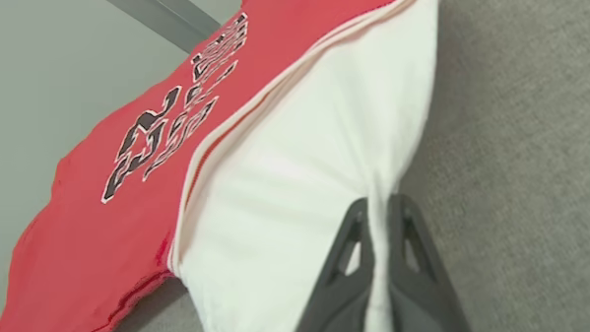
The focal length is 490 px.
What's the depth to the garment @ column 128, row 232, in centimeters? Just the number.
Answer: 28.6
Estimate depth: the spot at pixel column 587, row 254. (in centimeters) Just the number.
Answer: 12.1
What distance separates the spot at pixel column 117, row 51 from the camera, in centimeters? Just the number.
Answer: 78.0
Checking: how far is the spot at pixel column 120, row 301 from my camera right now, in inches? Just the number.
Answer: 10.0
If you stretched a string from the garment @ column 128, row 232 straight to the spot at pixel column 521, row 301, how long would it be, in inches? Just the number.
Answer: 8.7
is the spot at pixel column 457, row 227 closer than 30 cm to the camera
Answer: yes
